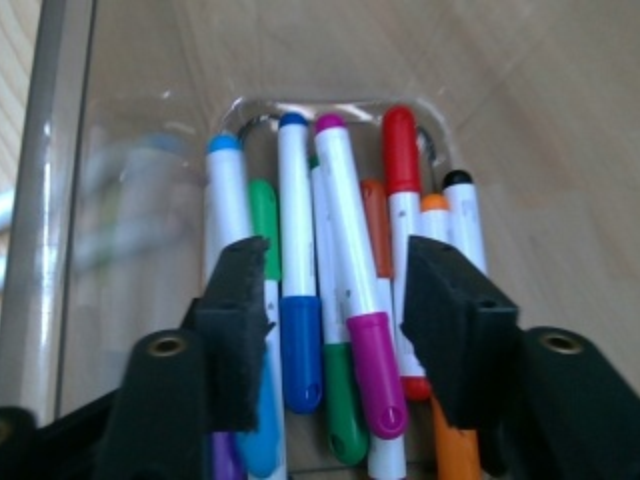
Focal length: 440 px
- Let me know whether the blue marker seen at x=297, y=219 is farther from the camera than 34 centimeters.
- no
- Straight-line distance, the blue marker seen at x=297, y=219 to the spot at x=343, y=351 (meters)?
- 0.059 meters
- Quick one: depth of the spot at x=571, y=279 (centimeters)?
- 22.4 centimeters
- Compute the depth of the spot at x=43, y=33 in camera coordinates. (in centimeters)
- 8.0 centimeters
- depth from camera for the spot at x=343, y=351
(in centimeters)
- 17.8 centimeters
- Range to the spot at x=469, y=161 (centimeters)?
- 23.2 centimeters
